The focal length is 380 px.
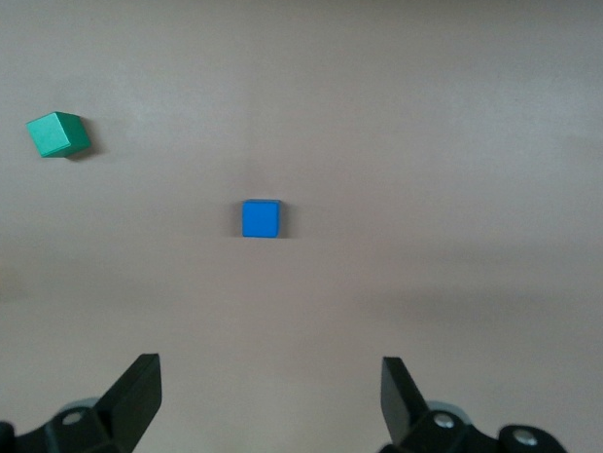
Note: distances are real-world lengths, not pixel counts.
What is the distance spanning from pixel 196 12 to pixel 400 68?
0.978 ft

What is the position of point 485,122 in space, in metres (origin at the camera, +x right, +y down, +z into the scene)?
(0.267, -0.151, 0.543)

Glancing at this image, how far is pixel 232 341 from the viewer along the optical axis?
2.018 ft

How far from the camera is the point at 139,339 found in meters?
0.620

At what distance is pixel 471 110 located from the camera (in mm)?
541

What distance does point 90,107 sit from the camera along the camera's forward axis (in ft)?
1.819

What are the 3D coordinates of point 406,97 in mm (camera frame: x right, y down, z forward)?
(150, -184, 540)

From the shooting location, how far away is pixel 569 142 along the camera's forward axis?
1.789ft

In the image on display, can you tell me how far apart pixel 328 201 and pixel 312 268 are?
10.8 cm

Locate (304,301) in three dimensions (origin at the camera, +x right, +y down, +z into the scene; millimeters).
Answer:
(5, 119, 599)

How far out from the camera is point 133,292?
1.984ft

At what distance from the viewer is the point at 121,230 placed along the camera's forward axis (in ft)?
1.926

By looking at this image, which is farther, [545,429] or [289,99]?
[545,429]

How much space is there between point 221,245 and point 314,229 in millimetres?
147

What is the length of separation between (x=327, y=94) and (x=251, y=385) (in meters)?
0.479

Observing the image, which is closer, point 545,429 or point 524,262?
point 524,262

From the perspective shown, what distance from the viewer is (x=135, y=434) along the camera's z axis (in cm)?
12.3

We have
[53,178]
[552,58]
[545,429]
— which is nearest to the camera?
[552,58]

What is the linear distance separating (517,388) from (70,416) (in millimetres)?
696

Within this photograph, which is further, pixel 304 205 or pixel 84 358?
pixel 84 358

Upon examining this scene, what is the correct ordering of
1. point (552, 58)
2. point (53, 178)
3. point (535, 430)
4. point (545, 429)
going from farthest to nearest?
1. point (545, 429)
2. point (53, 178)
3. point (552, 58)
4. point (535, 430)

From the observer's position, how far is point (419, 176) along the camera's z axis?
0.560 metres

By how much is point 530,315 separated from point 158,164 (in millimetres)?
627
